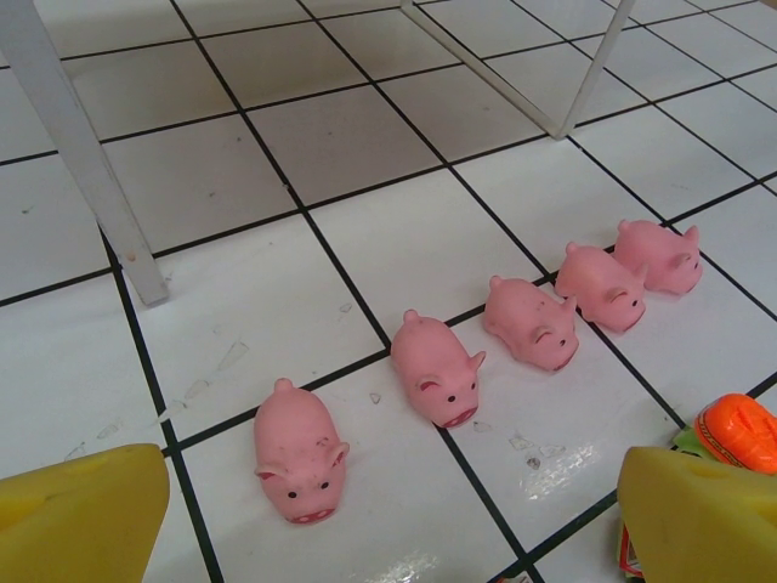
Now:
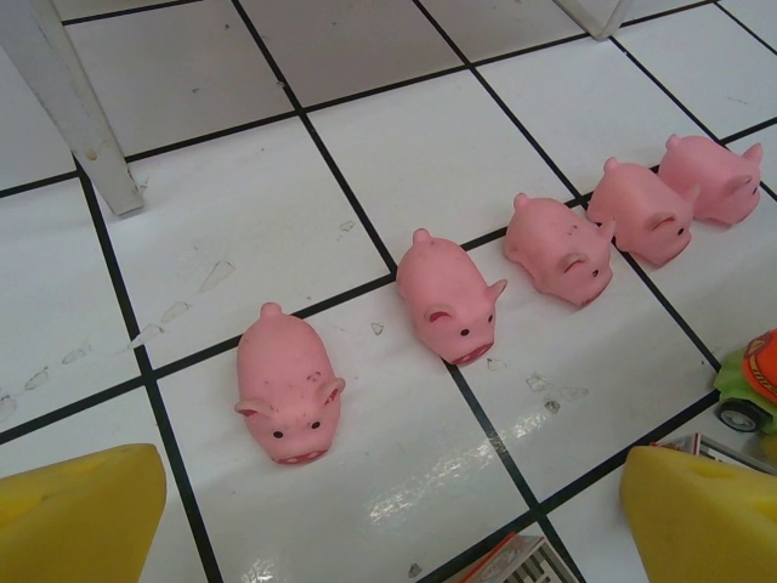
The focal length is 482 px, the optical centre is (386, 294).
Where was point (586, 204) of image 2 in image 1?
[554, 281]
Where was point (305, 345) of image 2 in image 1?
[314, 414]
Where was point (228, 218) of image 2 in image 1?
[242, 304]
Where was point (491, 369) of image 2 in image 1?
[477, 431]
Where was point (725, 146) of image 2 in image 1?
[671, 226]
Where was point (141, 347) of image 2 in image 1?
[167, 422]
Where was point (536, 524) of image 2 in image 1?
[524, 572]
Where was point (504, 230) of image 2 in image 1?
[482, 307]
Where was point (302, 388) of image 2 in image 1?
[313, 452]
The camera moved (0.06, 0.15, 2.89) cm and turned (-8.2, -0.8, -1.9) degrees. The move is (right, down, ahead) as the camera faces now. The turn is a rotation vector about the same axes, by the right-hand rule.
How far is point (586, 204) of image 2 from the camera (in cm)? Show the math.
Match in image 1: (554, 281)
Lens distortion: small
Without the rotation = (554, 281) rotated by (8.2, 0.8, 1.9) degrees = (565, 217)
Parallax in x = 565 − 586 = -21 px
Pixels from centre = 565 − 386 = 179 px
Depth = (focal length × move right − pixels from centre × move ahead) / parallax = (482 × 0.06 − 179 × 2.89) / (-21) = (28.92 − 517.31) / (-21) = -488.39 / (-21) = 23.3 cm
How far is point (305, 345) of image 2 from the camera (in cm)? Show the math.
Match in image 1: (314, 414)
Lens distortion: small
Without the rotation = (314, 414) rotated by (8.2, 0.8, 1.9) degrees = (320, 340)
Parallax in x = 320 − 305 = 15 px
Pixels from centre = 320 − 386 = -66 px
Depth = (focal length × move right − pixels from centre × move ahead) / parallax = (482 × 0.06 − (-66) × 2.89) / 15 = (28.92 − (-190.74)) / 15 = 219.66 / 15 = 14.6 cm
